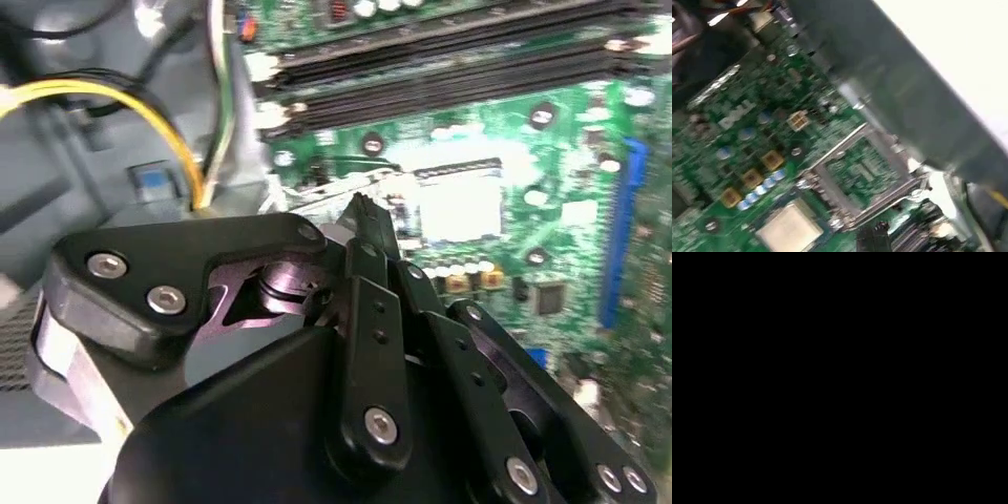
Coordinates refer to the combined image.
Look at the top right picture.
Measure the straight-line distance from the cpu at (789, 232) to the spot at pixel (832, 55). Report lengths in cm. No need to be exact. 12 cm
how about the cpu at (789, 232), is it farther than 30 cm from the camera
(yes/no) No
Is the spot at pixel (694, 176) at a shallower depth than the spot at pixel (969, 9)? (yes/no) No
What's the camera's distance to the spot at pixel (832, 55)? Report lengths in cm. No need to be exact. 19 cm
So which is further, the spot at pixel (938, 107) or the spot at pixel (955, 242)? The spot at pixel (955, 242)
